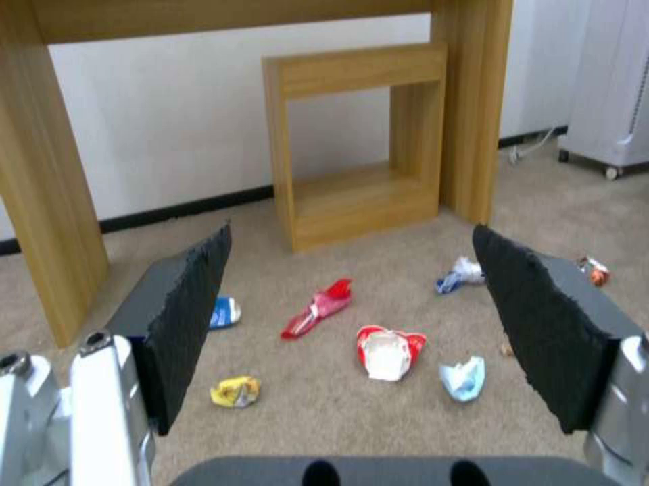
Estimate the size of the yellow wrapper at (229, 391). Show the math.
Actual size ≈ 10.3 cm
Edge pixels: (210, 391), (259, 391)
Apparent size = 259 - 210 = 49 px
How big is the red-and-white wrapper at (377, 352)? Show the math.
Actual size ≈ 12.7 cm
Edge pixels: (357, 349), (416, 359)
Apparent size = sqrt((416 - 357)^2 + (359 - 349)^2) = 60 px
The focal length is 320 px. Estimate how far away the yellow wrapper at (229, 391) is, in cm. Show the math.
Depth = focal length * actual size / apparent size = 320 * 10.3 / 49 = 67.3 cm
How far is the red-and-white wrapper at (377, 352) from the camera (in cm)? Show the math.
Depth = focal length * actual size / apparent size = 320 * 12.7 / 60 = 67.7 cm
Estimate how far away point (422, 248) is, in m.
1.097
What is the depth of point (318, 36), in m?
1.433
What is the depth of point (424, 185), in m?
1.274
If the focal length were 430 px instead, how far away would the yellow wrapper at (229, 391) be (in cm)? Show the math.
Depth = focal length * actual size / apparent size = 430 * 10.3 / 49 = 90.4 cm
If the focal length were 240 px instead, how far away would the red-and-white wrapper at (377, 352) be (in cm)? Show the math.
Depth = focal length * actual size / apparent size = 240 * 12.7 / 60 = 50.8 cm
